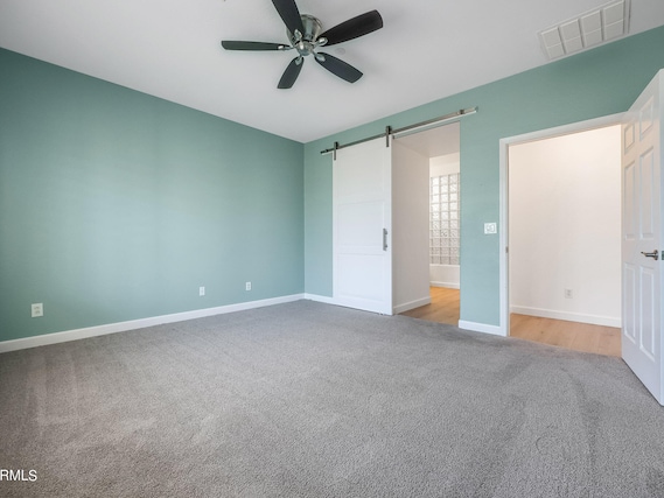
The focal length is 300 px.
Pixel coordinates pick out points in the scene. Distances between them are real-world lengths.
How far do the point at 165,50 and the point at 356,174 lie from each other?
2718 millimetres

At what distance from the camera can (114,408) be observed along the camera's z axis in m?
1.75

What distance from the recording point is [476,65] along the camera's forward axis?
2942 mm

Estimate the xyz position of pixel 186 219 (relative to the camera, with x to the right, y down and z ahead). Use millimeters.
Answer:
(-1865, -374, 3798)

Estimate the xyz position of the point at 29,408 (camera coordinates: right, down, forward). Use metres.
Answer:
(-1.77, 0.94, 1.73)

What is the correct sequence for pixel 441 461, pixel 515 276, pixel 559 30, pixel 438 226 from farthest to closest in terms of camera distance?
pixel 438 226 > pixel 515 276 > pixel 559 30 > pixel 441 461

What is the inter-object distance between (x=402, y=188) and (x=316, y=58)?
2.39 meters

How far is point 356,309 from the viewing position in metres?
4.50

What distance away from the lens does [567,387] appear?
2.04m

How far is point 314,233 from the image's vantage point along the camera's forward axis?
16.8ft

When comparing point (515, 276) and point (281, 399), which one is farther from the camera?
point (515, 276)

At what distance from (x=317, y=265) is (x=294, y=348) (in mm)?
2379

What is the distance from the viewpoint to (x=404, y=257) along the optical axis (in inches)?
179

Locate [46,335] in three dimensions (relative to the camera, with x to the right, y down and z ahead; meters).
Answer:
(-2.74, 0.83, 2.83)

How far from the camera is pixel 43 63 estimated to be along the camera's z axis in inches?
111

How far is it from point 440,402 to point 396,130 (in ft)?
11.0

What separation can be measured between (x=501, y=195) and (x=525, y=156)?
1539 millimetres

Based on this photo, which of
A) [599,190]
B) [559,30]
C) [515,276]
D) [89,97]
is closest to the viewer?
[559,30]

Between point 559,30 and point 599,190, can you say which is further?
point 599,190

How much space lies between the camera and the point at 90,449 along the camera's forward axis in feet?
4.53

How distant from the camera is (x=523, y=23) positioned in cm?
237

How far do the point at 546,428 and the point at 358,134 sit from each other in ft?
13.1

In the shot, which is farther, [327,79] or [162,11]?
[327,79]
